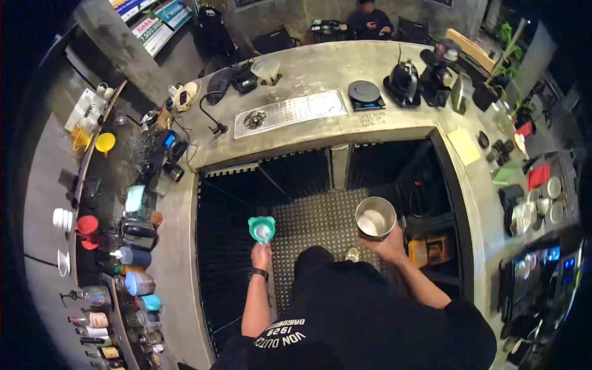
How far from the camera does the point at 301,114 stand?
787 mm

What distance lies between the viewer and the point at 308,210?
1550 millimetres

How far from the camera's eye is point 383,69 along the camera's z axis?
812mm

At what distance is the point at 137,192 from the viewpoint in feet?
2.413

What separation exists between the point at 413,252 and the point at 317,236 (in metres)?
0.734

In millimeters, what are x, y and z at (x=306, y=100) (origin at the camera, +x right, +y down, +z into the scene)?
(18, -406, 793)

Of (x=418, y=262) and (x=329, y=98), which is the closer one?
(x=329, y=98)

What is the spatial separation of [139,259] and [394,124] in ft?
4.618

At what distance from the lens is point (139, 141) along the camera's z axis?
0.862m

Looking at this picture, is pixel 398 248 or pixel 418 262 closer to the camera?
pixel 398 248

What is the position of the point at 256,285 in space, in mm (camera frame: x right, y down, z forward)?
(-140, 287, 509)

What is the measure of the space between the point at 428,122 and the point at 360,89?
1.127 feet

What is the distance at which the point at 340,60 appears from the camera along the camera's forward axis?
86.1cm

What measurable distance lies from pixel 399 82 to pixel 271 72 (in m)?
0.561

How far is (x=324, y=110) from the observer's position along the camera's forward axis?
769 millimetres

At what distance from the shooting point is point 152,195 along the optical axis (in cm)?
84.4

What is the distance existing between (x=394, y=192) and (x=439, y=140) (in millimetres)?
778

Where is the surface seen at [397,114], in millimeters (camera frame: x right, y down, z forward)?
(416, -333, 709)

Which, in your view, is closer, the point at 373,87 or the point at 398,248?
the point at 398,248

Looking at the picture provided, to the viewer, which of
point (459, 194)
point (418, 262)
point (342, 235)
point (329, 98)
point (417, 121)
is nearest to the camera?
point (459, 194)

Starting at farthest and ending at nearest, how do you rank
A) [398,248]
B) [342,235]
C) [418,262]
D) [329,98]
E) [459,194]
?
[342,235] → [418,262] → [329,98] → [459,194] → [398,248]

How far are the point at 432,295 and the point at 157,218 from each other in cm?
111.5

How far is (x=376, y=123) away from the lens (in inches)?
27.97
